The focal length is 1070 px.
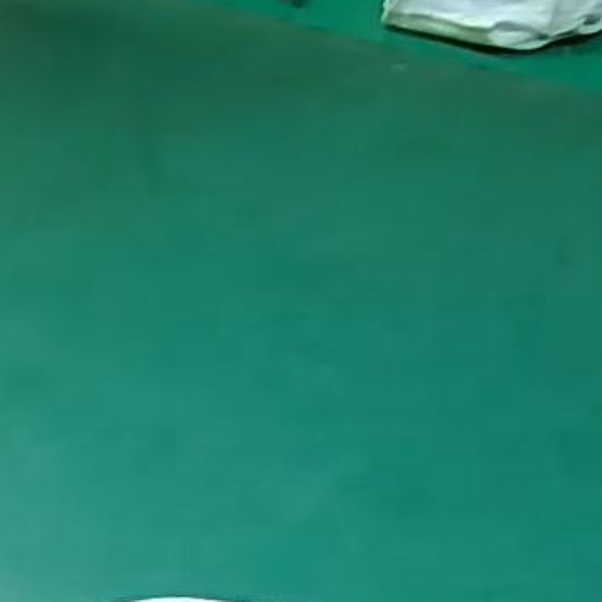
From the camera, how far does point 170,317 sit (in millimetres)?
450

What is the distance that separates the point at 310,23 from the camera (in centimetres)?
63.6

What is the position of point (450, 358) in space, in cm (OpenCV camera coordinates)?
(5.9, 2.3, 42.5)

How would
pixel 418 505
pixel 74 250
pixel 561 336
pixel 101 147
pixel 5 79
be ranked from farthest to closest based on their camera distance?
pixel 5 79, pixel 101 147, pixel 74 250, pixel 561 336, pixel 418 505

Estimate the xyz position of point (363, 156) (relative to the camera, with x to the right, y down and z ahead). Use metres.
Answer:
(0.030, -0.070, 0.519)

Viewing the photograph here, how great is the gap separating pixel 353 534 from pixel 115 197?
0.215 meters

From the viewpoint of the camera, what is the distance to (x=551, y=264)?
0.460 metres

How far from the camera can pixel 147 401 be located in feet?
1.368

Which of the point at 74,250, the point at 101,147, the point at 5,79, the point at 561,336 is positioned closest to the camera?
the point at 561,336

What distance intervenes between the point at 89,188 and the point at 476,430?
22.4 cm

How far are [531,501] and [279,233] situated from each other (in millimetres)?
171

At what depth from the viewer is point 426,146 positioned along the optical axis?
1.705ft

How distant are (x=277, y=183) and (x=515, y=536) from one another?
21.3 cm

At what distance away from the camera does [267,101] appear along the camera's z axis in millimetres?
565

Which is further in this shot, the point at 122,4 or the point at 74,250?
the point at 122,4

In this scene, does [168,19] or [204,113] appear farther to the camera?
[168,19]

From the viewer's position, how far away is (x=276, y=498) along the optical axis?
38.0cm

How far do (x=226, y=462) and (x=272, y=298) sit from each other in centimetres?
8.7

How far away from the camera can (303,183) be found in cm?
50.6

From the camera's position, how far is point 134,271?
0.468m

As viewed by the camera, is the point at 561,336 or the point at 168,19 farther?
the point at 168,19

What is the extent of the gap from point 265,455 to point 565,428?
0.369 feet

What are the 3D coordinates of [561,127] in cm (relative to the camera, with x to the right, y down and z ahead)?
(12.8, -8.6, 52.9)
